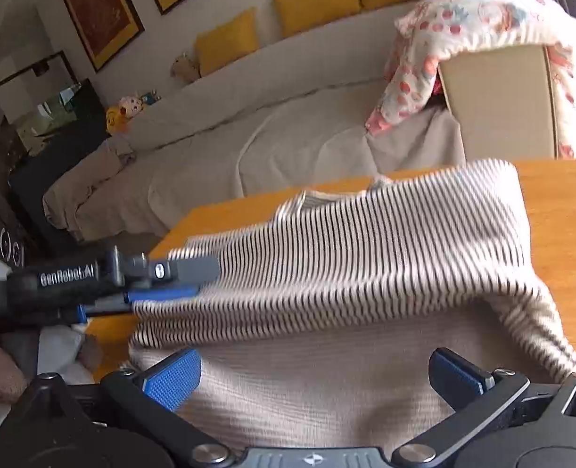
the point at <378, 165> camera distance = 816 mm
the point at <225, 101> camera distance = 1724 mm
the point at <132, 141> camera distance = 2198 mm
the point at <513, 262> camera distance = 158 mm
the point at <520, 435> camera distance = 50 mm
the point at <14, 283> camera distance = 155 mm
